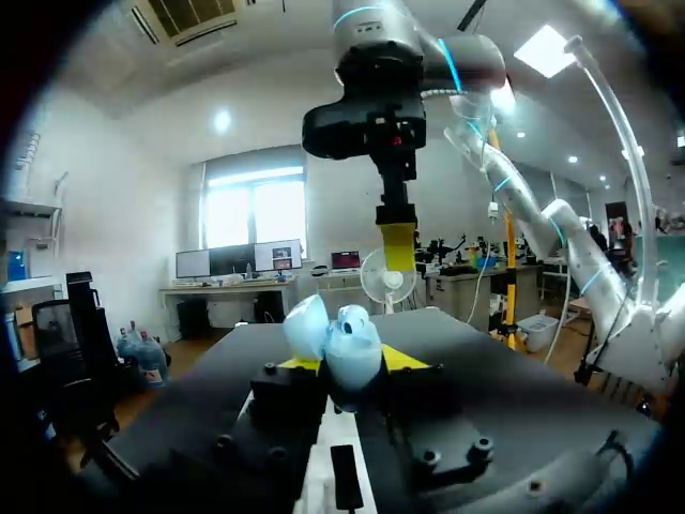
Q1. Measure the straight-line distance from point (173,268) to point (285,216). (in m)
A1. Around 1.710 m.

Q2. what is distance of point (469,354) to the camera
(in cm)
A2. Maybe 36.8 cm.

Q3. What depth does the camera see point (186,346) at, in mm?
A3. I'd say 1991 mm.

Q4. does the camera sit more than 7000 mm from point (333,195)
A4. No

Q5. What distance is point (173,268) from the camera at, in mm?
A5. The camera is 2286 mm from point (173,268).

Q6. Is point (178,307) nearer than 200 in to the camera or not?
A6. Yes

